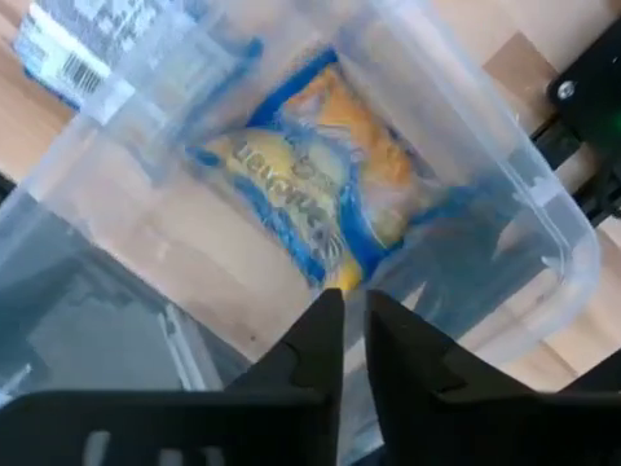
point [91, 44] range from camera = 24.2 centimetres.
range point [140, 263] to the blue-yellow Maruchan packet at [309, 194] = 14.7 centimetres.
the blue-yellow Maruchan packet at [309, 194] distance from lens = 30.0 centimetres.
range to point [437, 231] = 30.7 centimetres.
